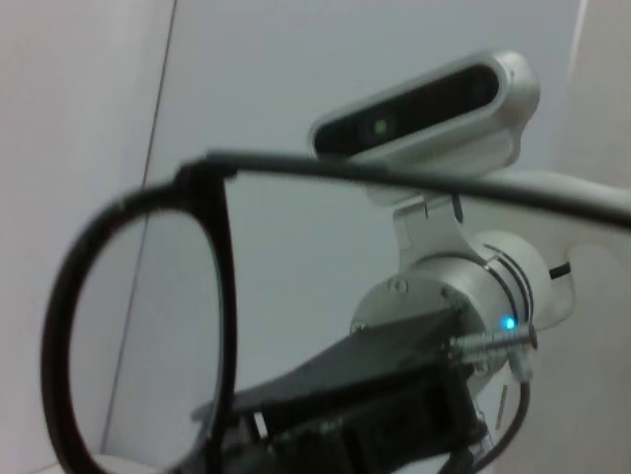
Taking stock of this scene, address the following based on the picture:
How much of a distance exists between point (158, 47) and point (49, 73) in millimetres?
184

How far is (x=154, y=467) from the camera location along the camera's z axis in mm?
828

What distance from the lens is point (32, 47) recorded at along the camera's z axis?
2.084ft

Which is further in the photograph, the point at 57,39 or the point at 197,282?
the point at 197,282

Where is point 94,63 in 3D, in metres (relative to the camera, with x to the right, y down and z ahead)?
(-0.189, -0.148, 0.723)

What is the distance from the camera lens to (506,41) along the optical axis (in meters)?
0.743

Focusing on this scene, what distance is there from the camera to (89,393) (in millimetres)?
816

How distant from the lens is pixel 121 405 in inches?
33.23

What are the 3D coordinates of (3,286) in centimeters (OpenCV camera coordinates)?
(-24.0, 3.8, 64.3)

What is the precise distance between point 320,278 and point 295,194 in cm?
8.6

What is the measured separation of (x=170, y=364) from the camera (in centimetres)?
83.4

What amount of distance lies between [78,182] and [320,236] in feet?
0.746

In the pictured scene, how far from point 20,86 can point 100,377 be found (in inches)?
12.82

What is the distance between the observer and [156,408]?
2.740 ft

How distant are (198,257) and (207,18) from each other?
0.779 ft

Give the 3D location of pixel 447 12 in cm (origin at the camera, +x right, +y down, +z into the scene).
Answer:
(12.1, -20.5, 75.9)

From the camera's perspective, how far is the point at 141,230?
33.36 inches

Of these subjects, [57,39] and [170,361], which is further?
[170,361]

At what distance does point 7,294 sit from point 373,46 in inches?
15.43

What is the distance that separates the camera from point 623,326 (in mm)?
1675

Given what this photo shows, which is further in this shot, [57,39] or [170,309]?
[170,309]
